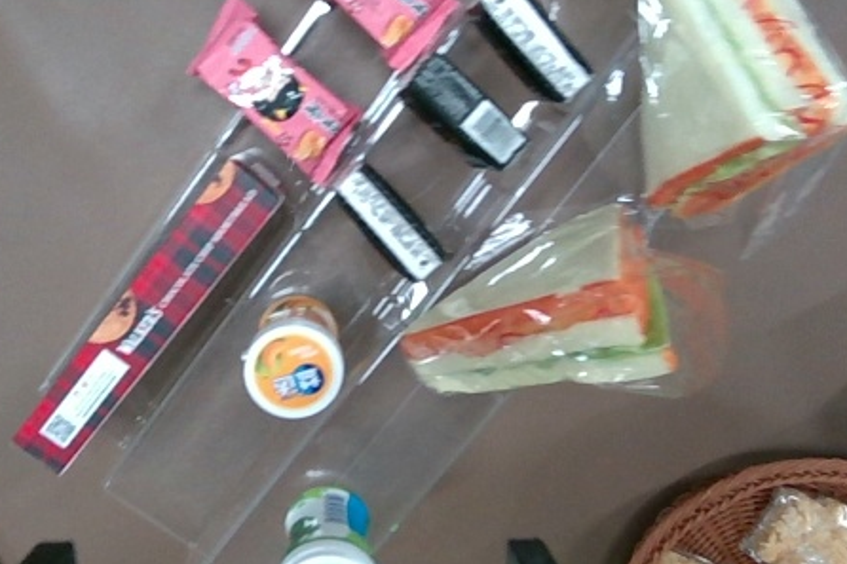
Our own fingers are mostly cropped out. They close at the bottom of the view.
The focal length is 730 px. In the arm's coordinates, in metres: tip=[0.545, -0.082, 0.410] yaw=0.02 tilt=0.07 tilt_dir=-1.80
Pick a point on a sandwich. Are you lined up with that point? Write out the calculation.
Sandwich: pixel (747, 95)
Going straight down, the gripper lands at: (343, 260)
Error right in the image ≈ 0.177 m
Error up in the image ≈ 0.101 m
Image right, in the arm's axes = (cos(yaw), sin(yaw)) = (cos(0.02), sin(0.02)) = (1.000, 0.020)
Image up, in the arm's axes = (-sin(yaw), cos(yaw)) = (-0.020, 1.000)
Move = error right · image right + error up · image up = 0.177 · (1.000, 0.020) + 0.101 · (-0.020, 1.000) = (0.175, 0.105) m
New position = tip + move = (0.545, -0.082) + (0.175, 0.105) = (0.720, 0.023) m
Length of the move = √(0.175² + 0.105²) = 0.204 m
Lined up (within 0.02 m)? 0.204 ≥ 0.02, so no
